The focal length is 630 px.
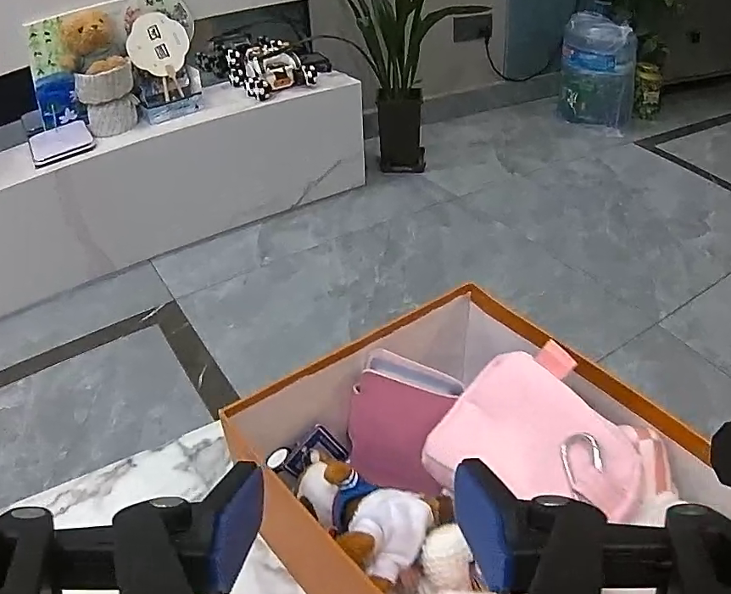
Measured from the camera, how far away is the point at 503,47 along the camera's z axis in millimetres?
2111

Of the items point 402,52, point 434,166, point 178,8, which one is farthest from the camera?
point 434,166

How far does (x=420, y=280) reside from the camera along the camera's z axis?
1368 millimetres

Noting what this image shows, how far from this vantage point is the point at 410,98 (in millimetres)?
1696

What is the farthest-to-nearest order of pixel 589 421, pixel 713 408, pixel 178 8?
pixel 178 8, pixel 713 408, pixel 589 421

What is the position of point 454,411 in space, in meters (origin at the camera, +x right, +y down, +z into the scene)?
(0.051, 0.066, 0.361)

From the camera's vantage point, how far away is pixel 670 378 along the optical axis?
109.5 cm

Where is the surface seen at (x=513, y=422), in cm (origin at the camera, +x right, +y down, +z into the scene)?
(8.3, 7.0, 34.4)

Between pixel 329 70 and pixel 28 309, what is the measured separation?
983mm

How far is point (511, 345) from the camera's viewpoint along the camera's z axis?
454 mm

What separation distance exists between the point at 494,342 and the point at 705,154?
74.18 inches

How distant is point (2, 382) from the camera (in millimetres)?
1148

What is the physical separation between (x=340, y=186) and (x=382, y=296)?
0.481 metres

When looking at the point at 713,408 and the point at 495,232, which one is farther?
the point at 495,232

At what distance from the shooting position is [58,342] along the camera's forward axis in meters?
1.245

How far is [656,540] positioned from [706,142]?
2344 mm

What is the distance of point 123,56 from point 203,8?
0.877ft

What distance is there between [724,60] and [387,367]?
2.698 metres

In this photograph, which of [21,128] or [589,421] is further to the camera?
[21,128]

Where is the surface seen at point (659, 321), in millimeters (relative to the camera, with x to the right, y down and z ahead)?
(615, 46, 1228)

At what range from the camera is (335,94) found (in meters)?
1.538

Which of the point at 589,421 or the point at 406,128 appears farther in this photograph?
the point at 406,128

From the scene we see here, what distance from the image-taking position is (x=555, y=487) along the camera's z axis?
313 millimetres
